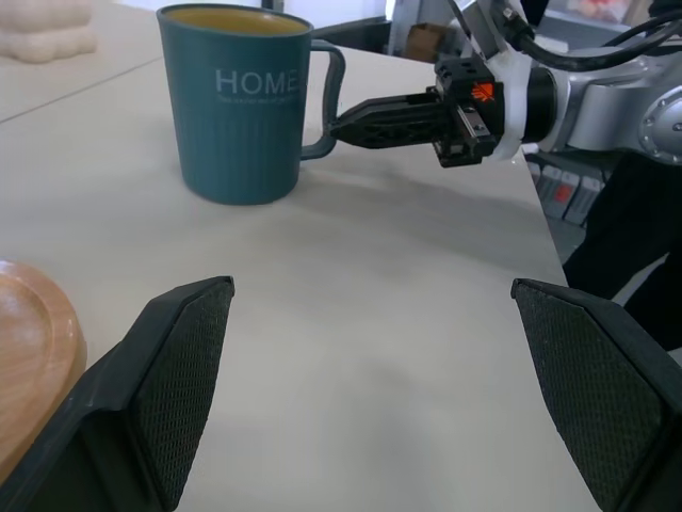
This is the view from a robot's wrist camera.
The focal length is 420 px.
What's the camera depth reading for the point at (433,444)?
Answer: 15.1 centimeters
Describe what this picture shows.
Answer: A robot arm's black gripper is at the handle of a teal mug on a pale table, seen from between two dark gripper fingers, with part of a round wooden item at the left.
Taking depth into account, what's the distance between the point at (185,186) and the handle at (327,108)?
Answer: 10.2 centimeters
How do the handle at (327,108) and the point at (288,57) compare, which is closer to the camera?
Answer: the point at (288,57)
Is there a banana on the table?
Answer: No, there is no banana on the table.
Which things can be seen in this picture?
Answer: A teal mug, a round wooden item, a pale table, a robot arm with a black gripper, and two dark gripper fingers in the foreground are in view.
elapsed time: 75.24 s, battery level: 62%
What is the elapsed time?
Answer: 75.24 s
